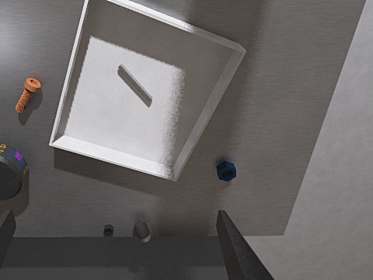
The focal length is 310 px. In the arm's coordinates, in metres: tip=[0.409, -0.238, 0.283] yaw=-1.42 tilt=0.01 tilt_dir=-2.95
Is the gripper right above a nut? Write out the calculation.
Nut: at (226, 175)
Going straight down, the gripper lands at: (129, 53)
Error right in the picture ≈ 0.144 m
Error up in the picture ≈ -0.184 m
Picture right, in the arm's axes = (cos(yaw), sin(yaw)) = (cos(-1.42), sin(-1.42)) = (0.150, -0.989)
Picture up, in the arm's axes = (-sin(yaw), cos(yaw)) = (0.989, 0.150)
Move = error right × picture right + error up × picture up = 0.144 × (0.150, -0.989) + (-0.184) × (0.989, 0.150) = (-0.160, -0.170) m
New position = tip + move = (0.409, -0.238) + (-0.160, -0.170) = (0.249, -0.408) m
Length of the move = √((-0.160)² + (-0.170)²) = 0.233 m
Lined up (within 0.02 m)? 0.233 ≥ 0.02, so no
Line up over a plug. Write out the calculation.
Plug: at (142, 231)
Going straight down, the gripper lands at: (129, 53)
Error right in the picture ≈ 0.017 m
Error up in the picture ≈ -0.287 m
Picture right, in the arm's axes = (cos(yaw), sin(yaw)) = (cos(-1.42), sin(-1.42)) = (0.150, -0.989)
Picture up, in the arm's axes = (-sin(yaw), cos(yaw)) = (0.989, 0.150)
Move = error right × picture right + error up × picture up = 0.017 × (0.150, -0.989) + (-0.287) × (0.989, 0.150) = (-0.281, -0.060) m
New position = tip + move = (0.409, -0.238) + (-0.281, -0.060) = (0.128, -0.298) m
Length of the move = √((-0.281)² + (-0.060)²) = 0.287 m
Lined up before the move (within 0.02 m)? 0.287 ≥ 0.02, so no
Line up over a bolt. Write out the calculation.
Bolt: at (27, 94)
Going straight down, the gripper lands at: (129, 53)
Error right in the picture ≈ -0.128 m
Error up in the picture ≈ -0.048 m
Picture right, in the arm's axes = (cos(yaw), sin(yaw)) = (cos(-1.42), sin(-1.42)) = (0.150, -0.989)
Picture up, in the arm's axes = (-sin(yaw), cos(yaw)) = (0.989, 0.150)
Move = error right × picture right + error up × picture up = -0.128 × (0.150, -0.989) + (-0.048) × (0.989, 0.150) = (-0.067, 0.119) m
New position = tip + move = (0.409, -0.238) + (-0.067, 0.119) = (0.342, -0.119) m
Length of the move = √((-0.067)² + 0.119²) = 0.137 m
Lined up before the move (within 0.02 m)? 0.137 ≥ 0.02, so no
